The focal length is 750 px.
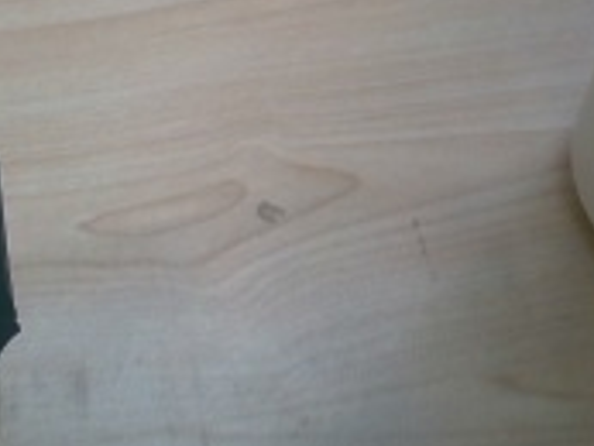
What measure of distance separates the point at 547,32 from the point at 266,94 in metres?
0.076

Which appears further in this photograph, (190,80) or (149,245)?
(190,80)

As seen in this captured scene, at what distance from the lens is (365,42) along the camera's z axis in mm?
191

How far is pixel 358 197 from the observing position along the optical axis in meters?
0.167

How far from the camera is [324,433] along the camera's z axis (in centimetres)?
14.0

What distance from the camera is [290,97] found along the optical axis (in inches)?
7.13

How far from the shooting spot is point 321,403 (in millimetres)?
143

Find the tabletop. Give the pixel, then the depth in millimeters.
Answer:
(200,66), 186 millimeters

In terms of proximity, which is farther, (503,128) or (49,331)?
(503,128)

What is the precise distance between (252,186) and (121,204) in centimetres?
2.9

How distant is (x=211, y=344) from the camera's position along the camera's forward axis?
0.149 metres

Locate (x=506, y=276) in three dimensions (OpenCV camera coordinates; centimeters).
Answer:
(4.3, 1.1, 15.7)

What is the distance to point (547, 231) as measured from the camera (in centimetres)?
16.2

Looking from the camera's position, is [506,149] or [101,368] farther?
[506,149]

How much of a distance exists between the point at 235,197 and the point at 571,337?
0.075 m

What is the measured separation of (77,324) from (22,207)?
0.033m

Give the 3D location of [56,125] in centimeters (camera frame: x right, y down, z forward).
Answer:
(-5.8, -2.4, 17.7)

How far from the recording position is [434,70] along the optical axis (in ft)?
0.609
